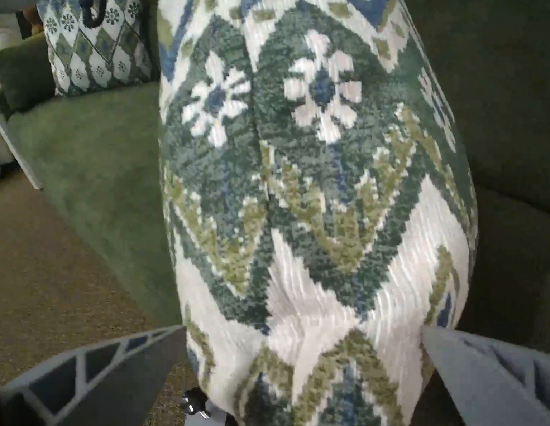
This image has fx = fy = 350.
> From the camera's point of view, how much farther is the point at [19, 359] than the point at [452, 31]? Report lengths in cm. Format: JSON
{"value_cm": 49.3}
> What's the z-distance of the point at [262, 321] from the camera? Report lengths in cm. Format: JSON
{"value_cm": 12.3}
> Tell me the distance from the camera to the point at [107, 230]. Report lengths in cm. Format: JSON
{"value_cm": 70.8}
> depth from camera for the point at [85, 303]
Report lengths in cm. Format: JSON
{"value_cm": 123.7}
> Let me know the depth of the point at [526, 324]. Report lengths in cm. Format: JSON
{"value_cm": 39.0}
